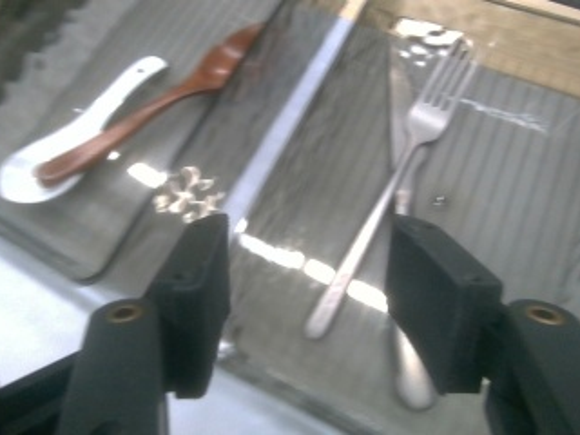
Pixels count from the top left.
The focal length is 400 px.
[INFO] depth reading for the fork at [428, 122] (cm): 25.3
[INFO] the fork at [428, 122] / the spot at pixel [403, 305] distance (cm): 19.0
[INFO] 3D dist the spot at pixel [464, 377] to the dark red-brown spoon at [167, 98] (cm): 23.1
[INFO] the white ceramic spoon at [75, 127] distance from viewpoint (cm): 24.7
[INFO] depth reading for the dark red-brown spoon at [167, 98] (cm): 24.7
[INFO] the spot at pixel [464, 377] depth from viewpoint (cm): 7.4
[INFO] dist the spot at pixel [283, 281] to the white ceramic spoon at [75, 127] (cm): 16.6
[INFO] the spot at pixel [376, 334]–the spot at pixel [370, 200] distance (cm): 7.7
